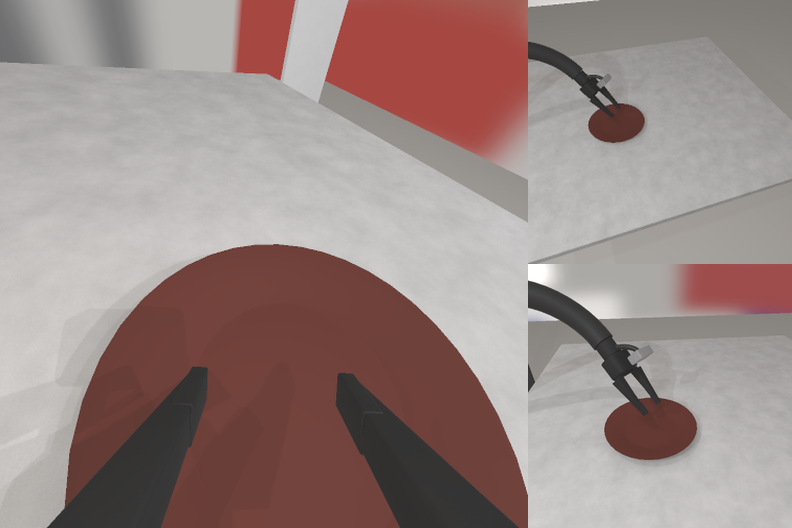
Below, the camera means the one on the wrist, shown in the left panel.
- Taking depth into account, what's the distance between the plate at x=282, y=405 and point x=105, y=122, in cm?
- The vector from the plate at x=282, y=405 to point x=105, y=122 has a length of 46.6 cm.
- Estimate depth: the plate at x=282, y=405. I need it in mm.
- The distance between the lens and the plate at x=282, y=405 is 160 mm.
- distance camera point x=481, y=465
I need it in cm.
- The camera is separated from point x=481, y=465 by 14.7 cm.
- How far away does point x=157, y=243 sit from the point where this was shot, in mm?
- The depth of point x=157, y=243 is 236 mm.
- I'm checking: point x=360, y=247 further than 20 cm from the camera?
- Yep
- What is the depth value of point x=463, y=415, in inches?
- Point x=463, y=415 is at a depth of 6.5 in.
